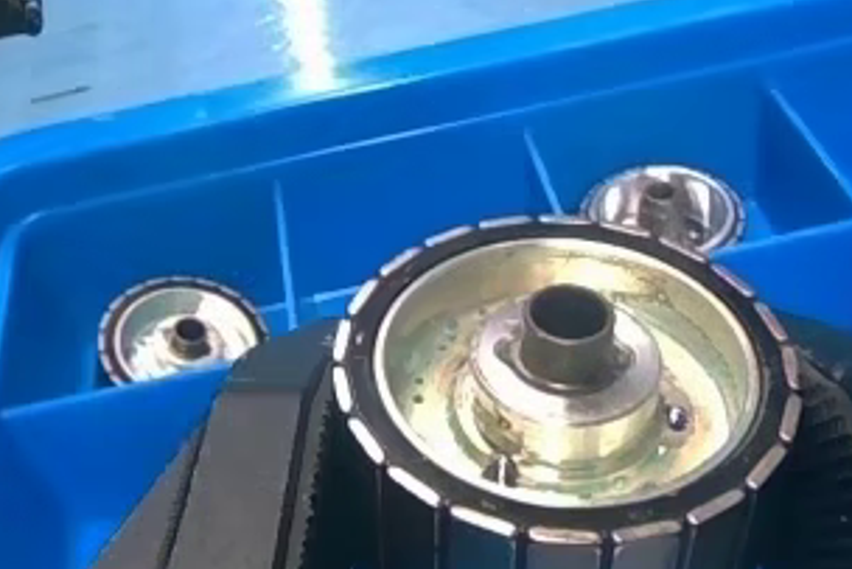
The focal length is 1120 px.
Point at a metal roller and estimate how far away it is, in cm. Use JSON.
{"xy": [567, 399], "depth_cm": 7.9}
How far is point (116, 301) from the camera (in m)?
0.215
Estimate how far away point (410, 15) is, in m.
0.378
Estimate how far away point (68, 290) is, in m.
0.230
